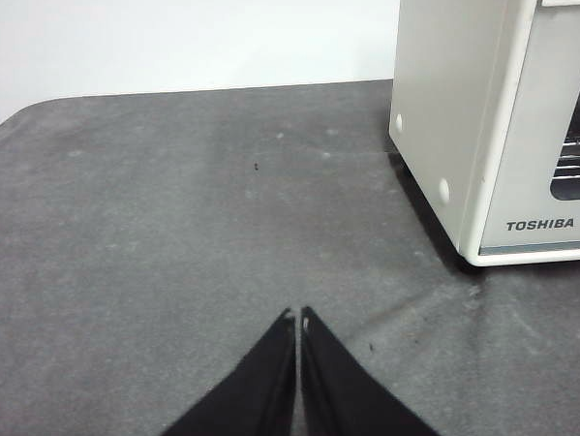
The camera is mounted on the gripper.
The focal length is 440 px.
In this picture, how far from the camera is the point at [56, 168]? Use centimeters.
50.3 cm.
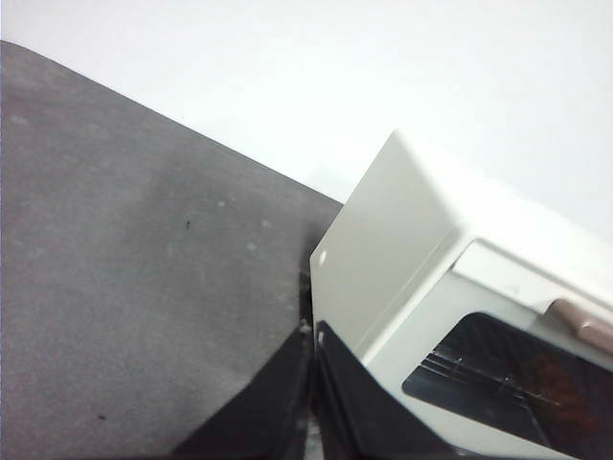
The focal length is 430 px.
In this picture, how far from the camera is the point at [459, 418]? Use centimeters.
34.3 cm.
